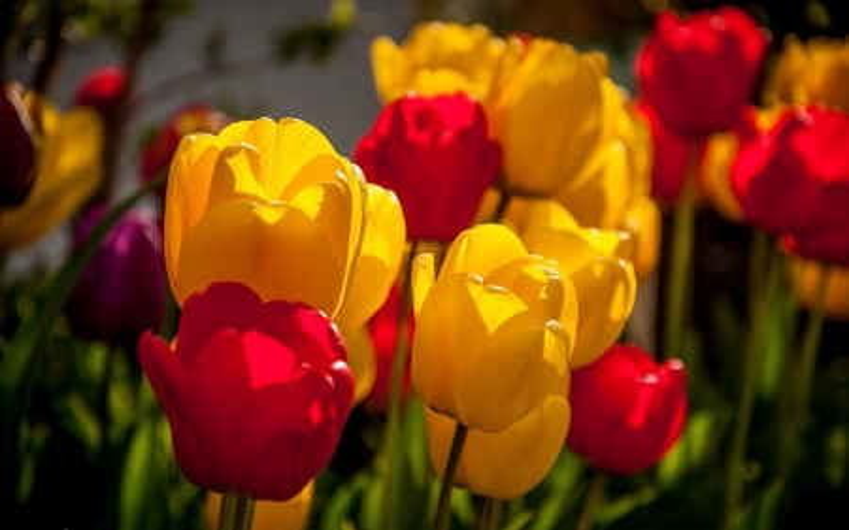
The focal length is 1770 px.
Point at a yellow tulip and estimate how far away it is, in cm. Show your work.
Location: (489, 329)
Edge pixels: (483, 430), (499, 225)
Size in the image = sqrt((499 - 483)^2 + (430 - 225)^2) = 206 px
True size ≈ 6.4 cm
Distance from the camera = focal length * true size / size in the image = 1770 * 6.4 / 206 = 55.0 cm
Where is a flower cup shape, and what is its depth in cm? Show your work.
Location: (249, 391)
Edge pixels: (199, 293), (300, 489)
Size in the image = sqrt((300 - 199)^2 + (489 - 293)^2) = 220 px
True size ≈ 6.2 cm
Distance from the camera = focal length * true size / size in the image = 1770 * 6.2 / 220 = 49.9 cm
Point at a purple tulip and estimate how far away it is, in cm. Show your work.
Location: (119, 280)
Edge pixels: (108, 342), (134, 210)
Size in the image = sqrt((134 - 108)^2 + (342 - 210)^2) = 135 px
True size ≈ 5.7 cm
Distance from the camera = focal length * true size / size in the image = 1770 * 5.7 / 135 = 74.7 cm
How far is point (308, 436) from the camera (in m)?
0.50
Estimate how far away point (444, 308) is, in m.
0.55
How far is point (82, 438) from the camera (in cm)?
80.1
